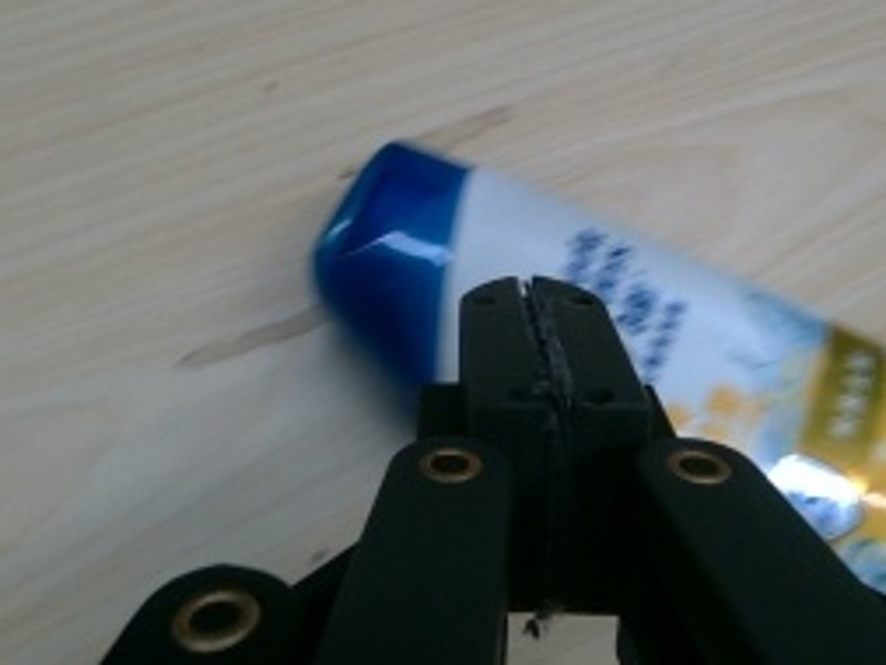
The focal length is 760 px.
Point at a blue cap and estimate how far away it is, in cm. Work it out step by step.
Location: (383, 250)
Edges: (369, 344), (401, 143)
Apparent size = √((401 − 369)² + (344 − 143)²) = 204 px
Physical size ≈ 4.4 cm
Depth = focal length × physical size / apparent size = 760 × 4.4 / 204 = 16.4 cm
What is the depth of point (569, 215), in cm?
15.8
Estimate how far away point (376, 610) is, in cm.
5.4
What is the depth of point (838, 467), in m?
0.133
